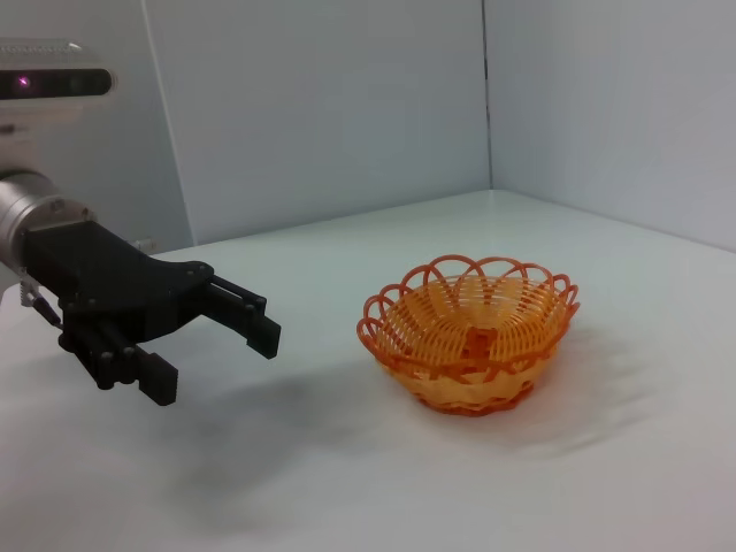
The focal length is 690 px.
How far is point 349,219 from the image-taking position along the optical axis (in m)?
0.85

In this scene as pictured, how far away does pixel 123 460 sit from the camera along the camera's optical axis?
0.38m

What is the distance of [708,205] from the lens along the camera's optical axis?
0.61 m

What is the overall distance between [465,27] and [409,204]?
0.22 metres

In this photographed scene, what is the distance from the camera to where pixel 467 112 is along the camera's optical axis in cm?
88.5

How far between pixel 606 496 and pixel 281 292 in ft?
1.20

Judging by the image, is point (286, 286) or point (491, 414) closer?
point (491, 414)

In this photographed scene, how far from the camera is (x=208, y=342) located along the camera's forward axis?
0.53 metres

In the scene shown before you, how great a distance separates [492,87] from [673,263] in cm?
38.1

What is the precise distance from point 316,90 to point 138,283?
502 millimetres

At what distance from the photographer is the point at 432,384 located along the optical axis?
37.1cm

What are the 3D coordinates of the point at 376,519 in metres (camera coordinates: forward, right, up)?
(0.314, 0.000, -0.109)

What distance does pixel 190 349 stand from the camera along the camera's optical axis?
1.705 ft

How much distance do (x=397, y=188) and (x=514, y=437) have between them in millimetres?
554

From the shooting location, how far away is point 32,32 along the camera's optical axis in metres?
0.95

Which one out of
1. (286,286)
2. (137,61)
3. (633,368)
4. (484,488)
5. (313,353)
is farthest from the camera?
(137,61)

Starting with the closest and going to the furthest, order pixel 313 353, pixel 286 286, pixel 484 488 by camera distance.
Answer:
1. pixel 484 488
2. pixel 313 353
3. pixel 286 286

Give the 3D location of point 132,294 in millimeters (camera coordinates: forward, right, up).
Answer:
(357, -124, -9)

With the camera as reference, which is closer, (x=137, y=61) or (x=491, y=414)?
(x=491, y=414)

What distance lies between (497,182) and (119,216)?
1.864 feet

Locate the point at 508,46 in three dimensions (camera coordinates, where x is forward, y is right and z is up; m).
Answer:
(0.824, 0.156, 0.272)

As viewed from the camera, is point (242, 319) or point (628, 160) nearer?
point (242, 319)

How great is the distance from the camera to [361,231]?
2.579 feet
